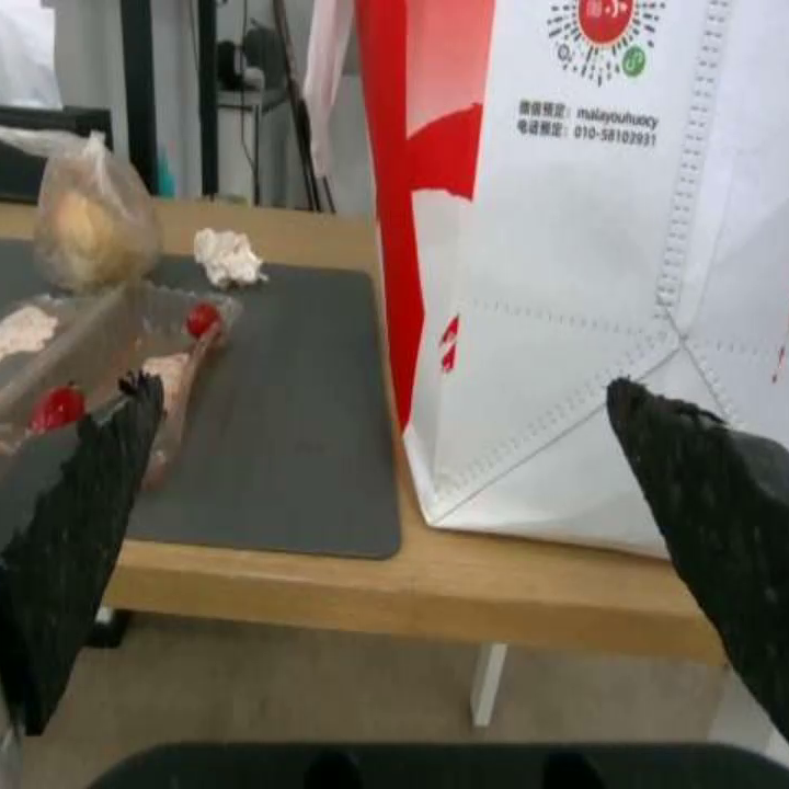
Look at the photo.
Input: Quick question, how long is the crumpled white tissue at <227, 258>? Round it.
Output: Approx. 7 centimeters.
Input: For this image, determine the depth of the crumpled white tissue at <227, 258>. Round it.
Output: Approx. 56 centimeters.
